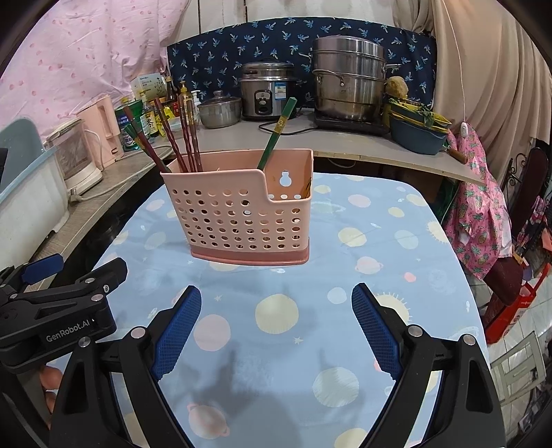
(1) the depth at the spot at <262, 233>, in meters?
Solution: approximately 0.269 m
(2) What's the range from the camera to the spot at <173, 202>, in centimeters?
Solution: approximately 25.9 cm
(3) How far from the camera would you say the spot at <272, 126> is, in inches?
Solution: approximately 28.8 in
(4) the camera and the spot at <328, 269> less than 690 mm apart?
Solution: yes
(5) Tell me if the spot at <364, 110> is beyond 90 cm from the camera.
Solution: no
